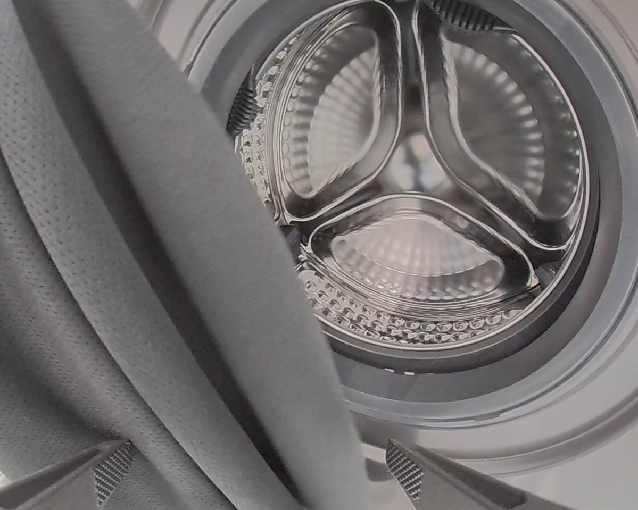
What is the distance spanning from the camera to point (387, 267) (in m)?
0.481

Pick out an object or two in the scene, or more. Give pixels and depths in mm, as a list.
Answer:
- drum (422,258): 448 mm

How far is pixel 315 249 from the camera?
55.0 cm

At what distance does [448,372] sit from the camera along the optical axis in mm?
228

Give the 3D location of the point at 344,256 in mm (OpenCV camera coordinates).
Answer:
(48, 1, 524)

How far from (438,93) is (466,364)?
336 millimetres

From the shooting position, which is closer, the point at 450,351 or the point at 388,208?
the point at 450,351

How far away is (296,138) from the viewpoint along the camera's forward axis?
488 mm

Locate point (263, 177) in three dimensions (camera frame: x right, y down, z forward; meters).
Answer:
(-0.097, -0.143, 0.500)

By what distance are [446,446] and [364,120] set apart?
1.398 ft

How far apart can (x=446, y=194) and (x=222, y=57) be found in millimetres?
344

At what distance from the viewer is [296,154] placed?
49.9cm

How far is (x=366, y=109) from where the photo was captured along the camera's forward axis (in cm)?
41.5

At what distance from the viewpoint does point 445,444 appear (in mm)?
196

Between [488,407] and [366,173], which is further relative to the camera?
[366,173]

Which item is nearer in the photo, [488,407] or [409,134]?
[488,407]

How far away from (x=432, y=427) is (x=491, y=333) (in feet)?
0.316

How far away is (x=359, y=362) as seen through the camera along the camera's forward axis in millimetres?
267
